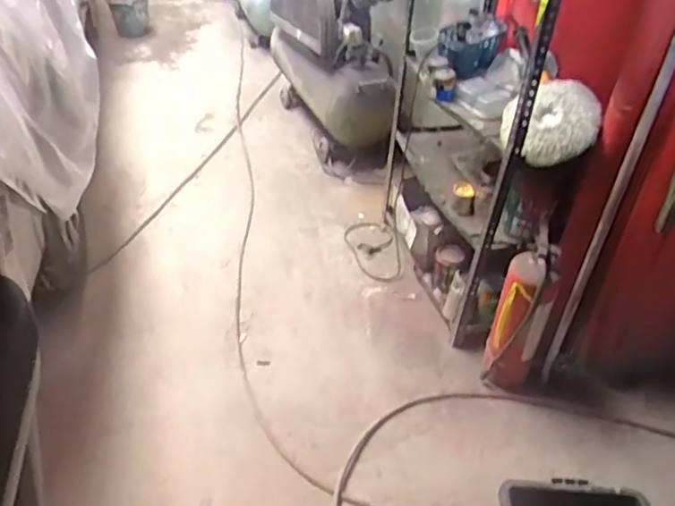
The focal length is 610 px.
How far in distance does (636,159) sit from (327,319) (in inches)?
40.04

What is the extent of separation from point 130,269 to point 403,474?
4.340 feet

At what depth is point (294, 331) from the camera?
1924mm

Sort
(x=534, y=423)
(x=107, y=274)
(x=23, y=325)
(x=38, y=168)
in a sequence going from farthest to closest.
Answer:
(x=107, y=274), (x=534, y=423), (x=38, y=168), (x=23, y=325)

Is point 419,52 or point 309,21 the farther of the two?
point 309,21

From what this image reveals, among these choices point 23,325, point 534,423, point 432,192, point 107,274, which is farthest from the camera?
point 107,274

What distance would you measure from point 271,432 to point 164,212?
1305 millimetres

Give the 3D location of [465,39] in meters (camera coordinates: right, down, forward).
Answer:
(0.337, -0.564, 1.616)

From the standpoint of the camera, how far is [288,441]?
5.473ft

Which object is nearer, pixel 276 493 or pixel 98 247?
pixel 276 493

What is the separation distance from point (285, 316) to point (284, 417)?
14.27 inches

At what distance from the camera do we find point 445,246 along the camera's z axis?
182.5 centimetres

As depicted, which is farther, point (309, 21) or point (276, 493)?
point (309, 21)

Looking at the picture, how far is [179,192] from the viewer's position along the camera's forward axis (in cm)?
281.3

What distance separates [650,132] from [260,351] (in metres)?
1.225

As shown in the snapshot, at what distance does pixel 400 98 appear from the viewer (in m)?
1.954

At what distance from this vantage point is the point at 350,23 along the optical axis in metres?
2.074

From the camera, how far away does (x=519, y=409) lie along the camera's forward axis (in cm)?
169.1

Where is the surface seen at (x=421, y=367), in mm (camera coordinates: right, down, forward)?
(247, 339, 1801)

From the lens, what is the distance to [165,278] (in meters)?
2.190

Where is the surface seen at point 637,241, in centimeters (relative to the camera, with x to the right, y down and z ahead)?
(70.1, -2.6, 142.7)

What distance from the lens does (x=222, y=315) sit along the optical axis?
2049 millimetres

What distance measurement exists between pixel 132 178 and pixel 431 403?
156.3cm
